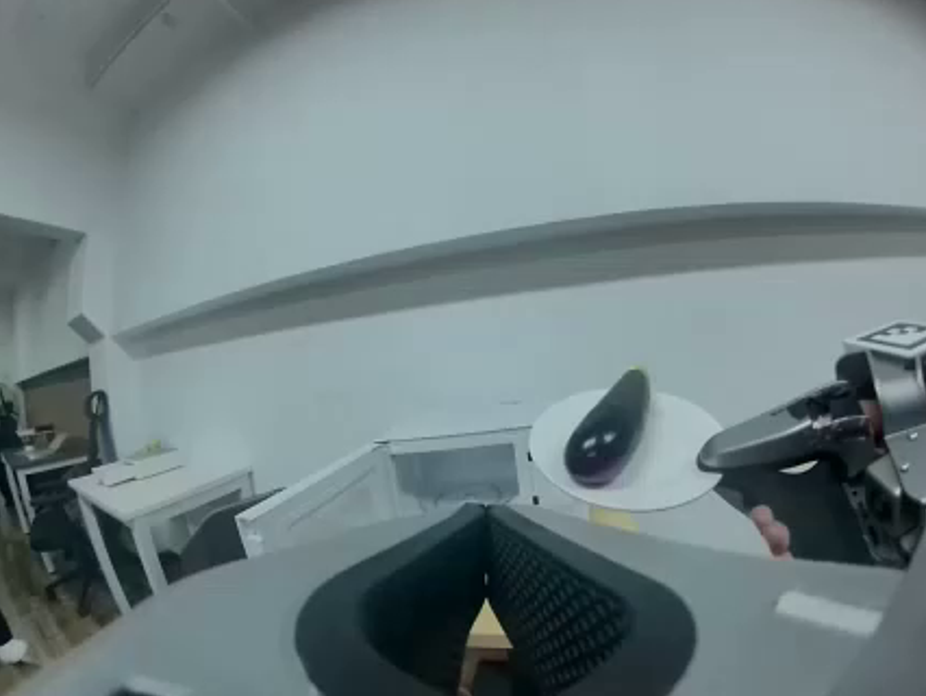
The width across the eggplant at (605,440) works out to 0.040 meters.
From where the picture was taken, the eggplant at (605,440) is about 0.219 meters away.
